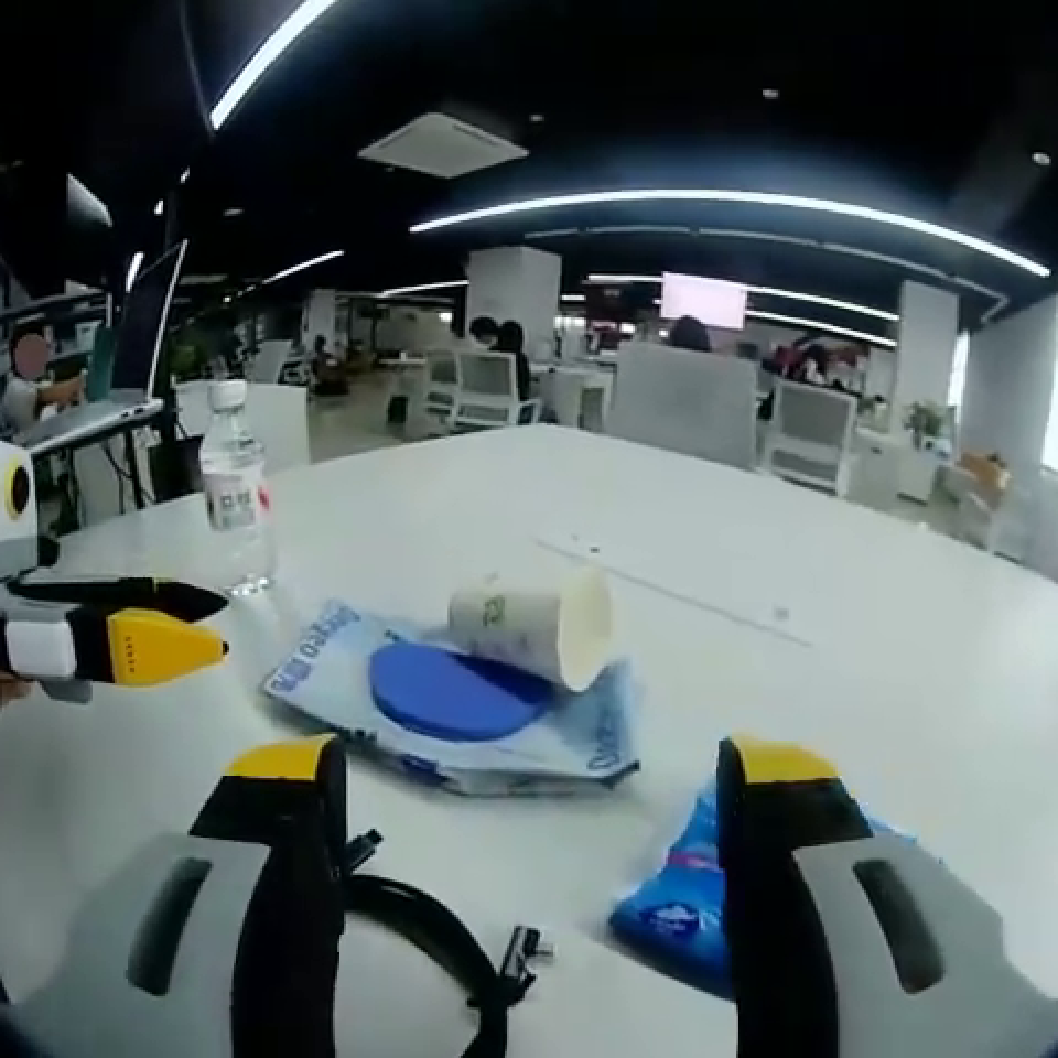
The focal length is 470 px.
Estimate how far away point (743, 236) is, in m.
4.009
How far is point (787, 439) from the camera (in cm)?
212.9
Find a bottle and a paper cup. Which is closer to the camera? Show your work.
Bottle: pixel (232, 457), depth ≈ 30.1 cm
Paper cup: pixel (552, 633), depth ≈ 23.8 cm
Comparison: 23.8 < 30.1
Answer: paper cup
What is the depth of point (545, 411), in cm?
365.4
